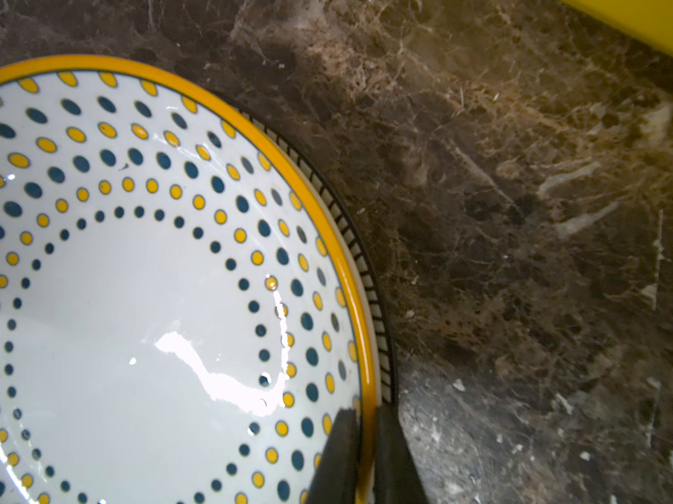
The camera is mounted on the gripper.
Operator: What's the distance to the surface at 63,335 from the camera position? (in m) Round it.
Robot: It's 0.16 m away.
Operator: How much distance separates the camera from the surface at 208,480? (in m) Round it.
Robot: Its depth is about 0.14 m.
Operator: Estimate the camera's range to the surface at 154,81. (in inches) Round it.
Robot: I'd estimate 4 in.
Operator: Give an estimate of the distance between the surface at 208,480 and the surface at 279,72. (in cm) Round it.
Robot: About 17 cm apart.
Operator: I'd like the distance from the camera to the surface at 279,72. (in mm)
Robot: Looks like 153 mm.
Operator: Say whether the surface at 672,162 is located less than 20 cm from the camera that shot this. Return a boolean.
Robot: True
